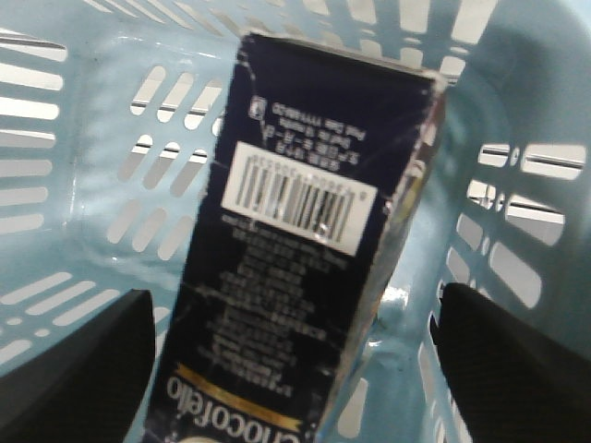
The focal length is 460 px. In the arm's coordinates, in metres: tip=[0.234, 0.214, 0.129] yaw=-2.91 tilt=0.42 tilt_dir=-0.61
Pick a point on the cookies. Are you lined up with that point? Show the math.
Cookies: pixel (305, 248)
Spot straight below the gripper: (295, 320)
Offset right in the picture ≈ 0.007 m
Offset up in the picture ≈ 0.022 m
Picture right, in the arm's axes = (cos(yaw), sin(yaw)) = (cos(-2.91), sin(-2.91)) = (-0.973, -0.230)
Picture up, in the arm's axes = (-sin(yaw), cos(yaw)) = (0.230, -0.973)
Move = offset right × picture right + offset up × picture up = 0.007 × (-0.973, -0.230) + 0.022 × (0.230, -0.973) = (-0.002, -0.023) m
Target = tip + move = (0.234, 0.214) + (-0.002, -0.023) = (0.232, 0.191) m
Length of the move = √((-0.002)² + (-0.023)²) = 0.023 m
Lined up (within 0.02 m)? 0.023 ≥ 0.02, so no
